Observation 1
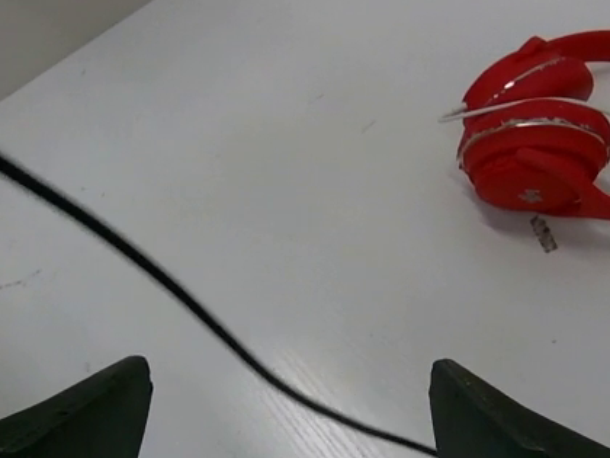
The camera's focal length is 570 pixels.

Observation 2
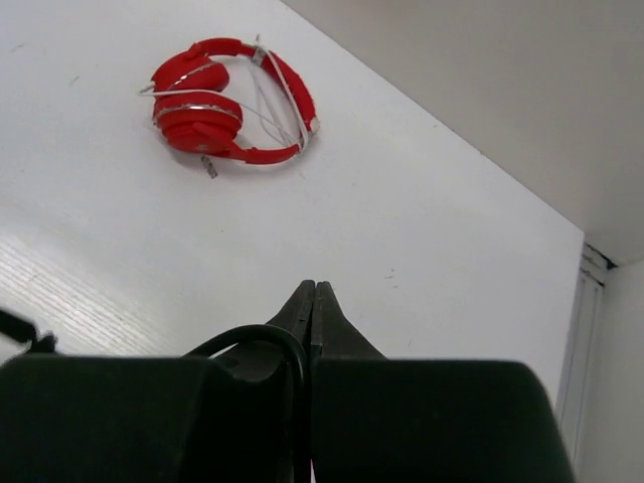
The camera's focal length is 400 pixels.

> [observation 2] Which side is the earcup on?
left
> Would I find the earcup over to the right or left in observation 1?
right
